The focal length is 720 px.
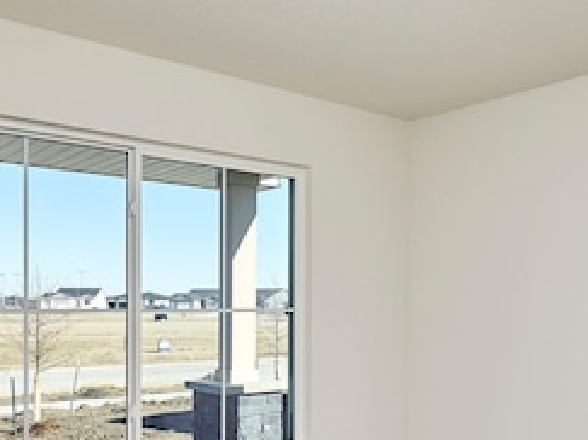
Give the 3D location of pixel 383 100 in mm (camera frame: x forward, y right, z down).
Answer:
(3936, 494, -621)

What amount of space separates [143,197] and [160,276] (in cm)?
37

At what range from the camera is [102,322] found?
322 centimetres

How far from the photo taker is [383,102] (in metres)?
3.98

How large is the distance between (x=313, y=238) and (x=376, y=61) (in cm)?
101

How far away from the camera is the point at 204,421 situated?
11.5 ft

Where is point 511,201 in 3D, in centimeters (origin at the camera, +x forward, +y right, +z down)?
(368, 113, -9)

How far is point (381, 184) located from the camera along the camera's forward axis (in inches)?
166

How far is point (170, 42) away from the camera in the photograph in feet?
10.5

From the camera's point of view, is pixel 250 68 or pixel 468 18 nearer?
pixel 468 18

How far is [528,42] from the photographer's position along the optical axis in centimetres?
300

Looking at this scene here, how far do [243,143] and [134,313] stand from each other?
0.98 m

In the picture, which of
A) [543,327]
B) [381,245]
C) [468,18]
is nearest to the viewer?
[468,18]

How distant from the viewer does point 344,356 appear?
391 centimetres

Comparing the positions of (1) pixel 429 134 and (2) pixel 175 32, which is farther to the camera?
(1) pixel 429 134

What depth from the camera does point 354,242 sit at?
13.2 ft

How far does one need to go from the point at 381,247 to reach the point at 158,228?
53.1 inches

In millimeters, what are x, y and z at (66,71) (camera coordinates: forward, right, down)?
(3134, -902, -581)

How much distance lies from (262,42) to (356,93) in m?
0.82

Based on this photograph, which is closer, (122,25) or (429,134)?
(122,25)

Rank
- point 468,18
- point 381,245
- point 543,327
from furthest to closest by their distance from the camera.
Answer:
1. point 381,245
2. point 543,327
3. point 468,18

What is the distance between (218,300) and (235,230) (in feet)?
1.21

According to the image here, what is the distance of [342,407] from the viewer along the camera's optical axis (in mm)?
3874
